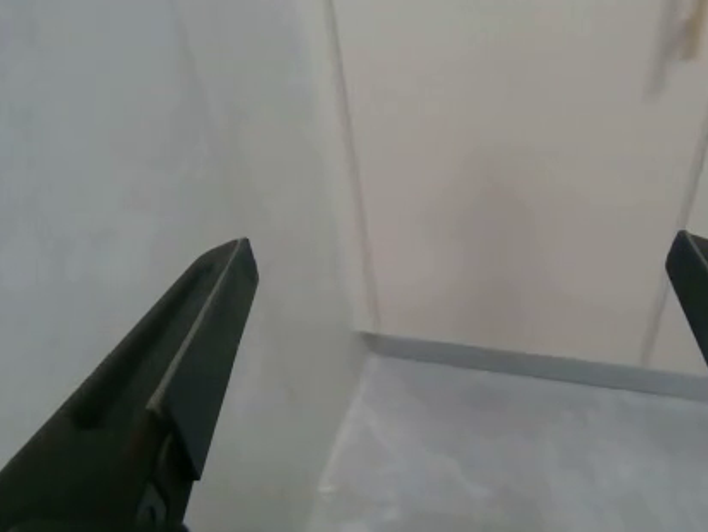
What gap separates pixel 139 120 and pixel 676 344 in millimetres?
719

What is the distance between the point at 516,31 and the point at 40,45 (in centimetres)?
42.2

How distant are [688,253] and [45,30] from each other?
374 mm

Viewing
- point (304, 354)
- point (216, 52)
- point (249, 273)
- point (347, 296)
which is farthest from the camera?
point (347, 296)

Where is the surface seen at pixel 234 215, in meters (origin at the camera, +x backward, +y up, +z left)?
(-0.544, 0.048, 0.111)

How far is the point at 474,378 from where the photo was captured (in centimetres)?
94.7

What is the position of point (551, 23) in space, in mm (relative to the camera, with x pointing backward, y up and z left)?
(-539, 245, -199)

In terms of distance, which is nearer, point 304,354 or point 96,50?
point 96,50

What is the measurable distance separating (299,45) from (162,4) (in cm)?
20.8

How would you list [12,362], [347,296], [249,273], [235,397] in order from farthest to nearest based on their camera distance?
[347,296], [235,397], [12,362], [249,273]

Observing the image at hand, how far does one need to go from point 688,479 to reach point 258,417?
0.635 meters

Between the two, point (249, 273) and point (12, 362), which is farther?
point (12, 362)

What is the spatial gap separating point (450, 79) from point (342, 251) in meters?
0.295

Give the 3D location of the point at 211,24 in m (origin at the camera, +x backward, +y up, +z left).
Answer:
(-0.485, 0.202, 0.118)

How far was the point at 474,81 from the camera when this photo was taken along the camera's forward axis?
0.602 metres

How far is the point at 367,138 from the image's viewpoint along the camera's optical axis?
0.691m

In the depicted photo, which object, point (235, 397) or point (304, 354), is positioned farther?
point (304, 354)

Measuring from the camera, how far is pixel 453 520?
2.534 feet

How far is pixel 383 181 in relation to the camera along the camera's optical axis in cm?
72.2

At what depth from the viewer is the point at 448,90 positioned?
2.030 ft

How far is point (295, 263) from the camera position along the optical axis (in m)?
0.672

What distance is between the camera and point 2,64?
33.0 centimetres

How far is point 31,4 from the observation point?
34.2cm
